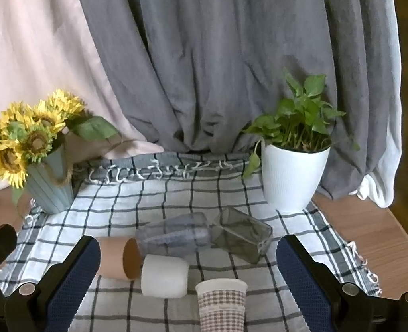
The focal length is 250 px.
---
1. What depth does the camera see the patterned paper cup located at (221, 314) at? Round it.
Relative to the camera, the patterned paper cup located at (221, 314) sits at a depth of 27 centimeters.
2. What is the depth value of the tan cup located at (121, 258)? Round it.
The tan cup located at (121, 258) is at a depth of 34 centimeters.
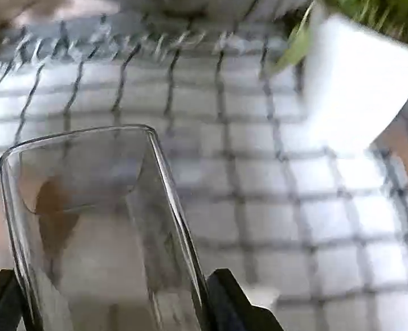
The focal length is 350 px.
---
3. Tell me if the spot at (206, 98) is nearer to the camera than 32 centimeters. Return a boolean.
False
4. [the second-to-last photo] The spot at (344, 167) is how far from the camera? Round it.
The depth of the spot at (344, 167) is 50 centimeters.
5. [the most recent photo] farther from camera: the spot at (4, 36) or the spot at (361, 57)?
Between the spot at (4, 36) and the spot at (361, 57), the object deeper in the scene is the spot at (4, 36).
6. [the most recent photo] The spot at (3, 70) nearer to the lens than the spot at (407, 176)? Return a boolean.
False
